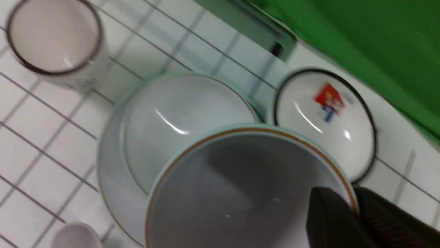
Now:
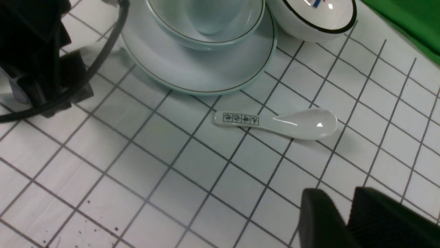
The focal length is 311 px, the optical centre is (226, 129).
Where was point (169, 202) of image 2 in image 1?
out of view
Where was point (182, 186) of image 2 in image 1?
out of view
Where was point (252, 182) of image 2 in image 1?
out of view
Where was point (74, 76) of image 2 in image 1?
moved
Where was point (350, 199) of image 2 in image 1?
out of view
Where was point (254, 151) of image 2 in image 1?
out of view
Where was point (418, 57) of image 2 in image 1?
out of view
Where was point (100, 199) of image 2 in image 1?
out of view
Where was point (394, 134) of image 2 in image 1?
out of view
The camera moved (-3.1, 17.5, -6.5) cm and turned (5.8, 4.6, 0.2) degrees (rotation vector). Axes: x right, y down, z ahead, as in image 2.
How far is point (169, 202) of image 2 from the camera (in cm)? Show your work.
In image 1: out of view, so can't triangulate
Depth: about 29.6 cm
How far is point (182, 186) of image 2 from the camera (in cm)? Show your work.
In image 1: out of view, so can't triangulate
Depth: about 30.3 cm
